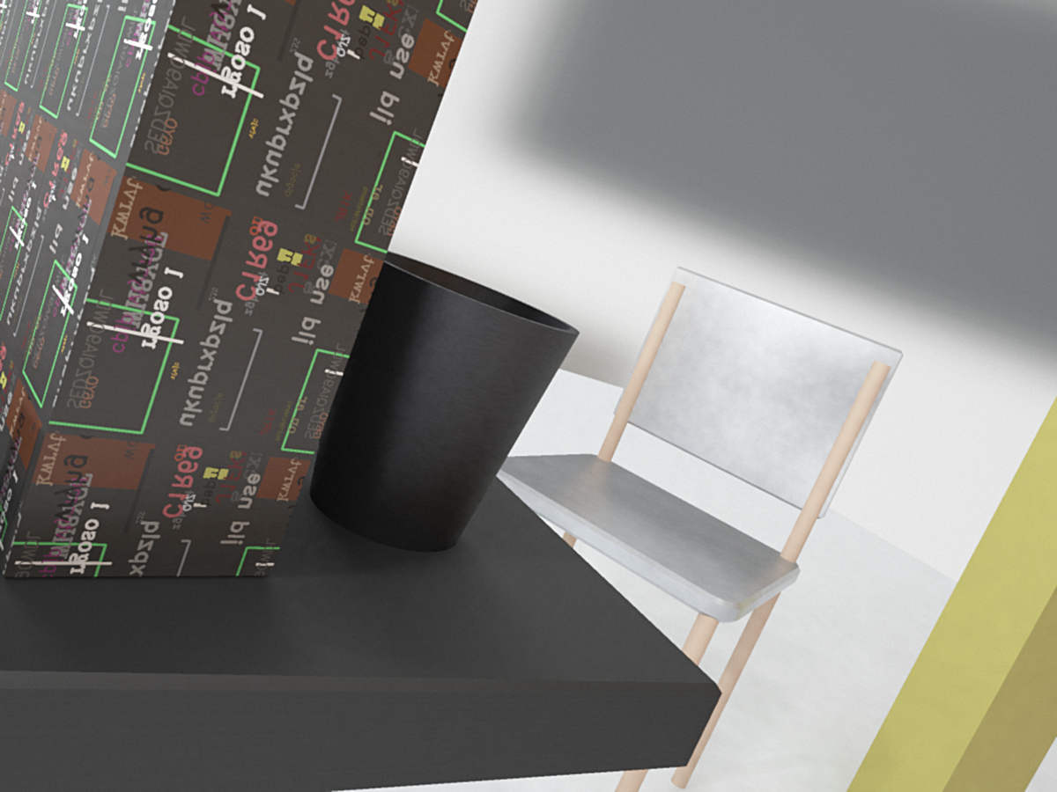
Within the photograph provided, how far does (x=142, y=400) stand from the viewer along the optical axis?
161mm

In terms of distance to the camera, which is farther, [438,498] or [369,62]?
[438,498]

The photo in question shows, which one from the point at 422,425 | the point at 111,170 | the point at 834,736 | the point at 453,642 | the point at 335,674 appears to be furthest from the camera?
the point at 834,736

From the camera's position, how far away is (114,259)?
0.485 feet

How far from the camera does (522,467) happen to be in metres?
1.266

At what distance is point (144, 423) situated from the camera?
16.3 centimetres

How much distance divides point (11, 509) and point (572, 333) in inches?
5.76

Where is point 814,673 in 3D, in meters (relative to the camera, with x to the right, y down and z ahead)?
(0.783, 0.761, 2.216)

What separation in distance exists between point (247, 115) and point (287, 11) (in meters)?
0.020

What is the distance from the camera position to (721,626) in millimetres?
2288

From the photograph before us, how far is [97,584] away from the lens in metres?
0.168

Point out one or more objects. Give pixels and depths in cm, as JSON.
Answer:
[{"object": "cup", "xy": [431, 404], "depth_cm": 22.6}]

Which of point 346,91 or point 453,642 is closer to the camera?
point 346,91

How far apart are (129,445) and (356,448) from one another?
0.258 ft

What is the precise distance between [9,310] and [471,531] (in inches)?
5.99

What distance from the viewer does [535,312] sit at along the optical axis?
0.913 feet

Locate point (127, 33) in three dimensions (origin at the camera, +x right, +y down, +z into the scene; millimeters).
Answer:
(-77, -69, 155)

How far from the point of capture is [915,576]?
3.966 m
